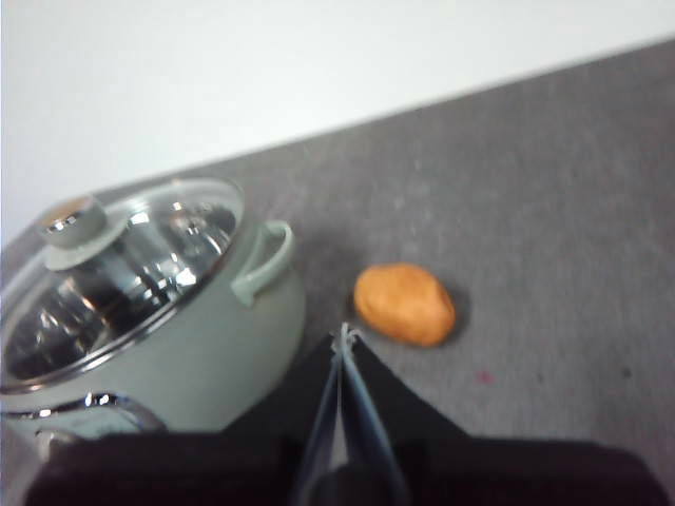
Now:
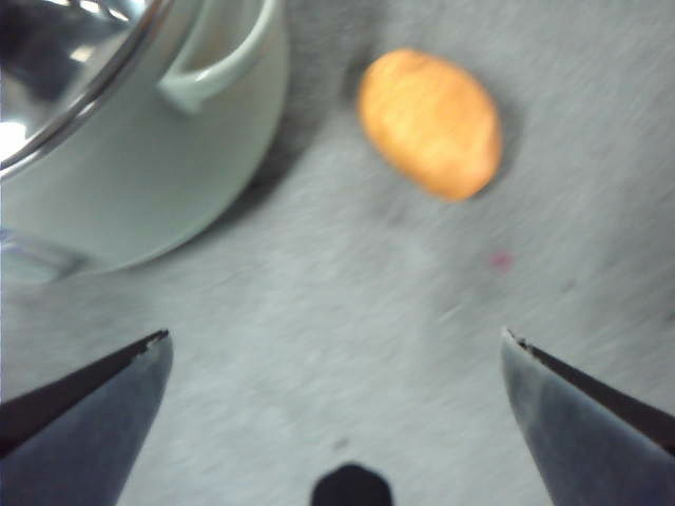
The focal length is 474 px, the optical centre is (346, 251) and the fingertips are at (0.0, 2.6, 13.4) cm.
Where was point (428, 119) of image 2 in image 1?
[396, 289]
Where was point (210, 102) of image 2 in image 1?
[259, 299]
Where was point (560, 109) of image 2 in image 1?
[489, 282]
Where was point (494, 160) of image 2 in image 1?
[450, 310]
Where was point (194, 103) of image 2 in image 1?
[249, 297]
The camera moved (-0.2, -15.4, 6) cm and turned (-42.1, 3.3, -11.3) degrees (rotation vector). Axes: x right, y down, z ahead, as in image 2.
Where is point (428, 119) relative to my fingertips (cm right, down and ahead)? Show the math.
In image 1: (396, 289)
Lens distortion: small
Without the rotation = (396, 289) rotated by (42.1, -3.3, 11.3) degrees = (407, -99)
Parallax in y = -99 - 119 = -218 px
Pixels from centre = -99 - 251 = -350 px
Depth = (focal length × move down - pixels from centre × move ahead) / parallax = (474 × (-15.4) - (-350) × 6) / (-218) = (-7299.6 - (-2100)) / (-218) = -5199.6 / (-218) = 23.9 cm
Right of the camera = (x - centre x) × depth / focal length = (428 - 346) × 23.9 / 474 = 4.1 cm
Down from the camera = (y - centre y) × depth / focal length = (119 - 251) × 23.9 / 474 = -6.7 cm
From the fingertips = (right, down, depth) - fingertips = (4.1, -6.7, 23.9) - (0.0, 2.6, 13.4) = (4.1, -9.3, 10.5) cm
Between the fingers? no
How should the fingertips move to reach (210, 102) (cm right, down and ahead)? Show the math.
In image 1: (259, 299)
Lens distortion: small
Without the rotation = (259, 299) rotated by (42.1, -3.3, 11.3) degrees = (236, -127)
Parallax in y = -127 - 102 = -229 px
Pixels from centre = -127 - 251 = -378 px
Depth = (focal length × move down - pixels from centre × move ahead) / parallax = (474 × (-15.4) - (-378) × 6) / (-229) = (-7299.6 - (-2268)) / (-229) = -5031.6 / (-229) = 22.0 cm
Right of the camera = (x - centre x) × depth / focal length = (210 - 346) × 22.0 / 474 = -6.3 cm
Down from the camera = (y - centre y) × depth / focal length = (102 - 251) × 22.0 / 474 = -6.9 cm
From the fingertips = (right, down, depth) - fingertips = (-6.3, -6.9, 22.0) - (0.0, 2.6, 13.4) = (-6.3, -9.5, 8.6) cm
Between the fingers? no
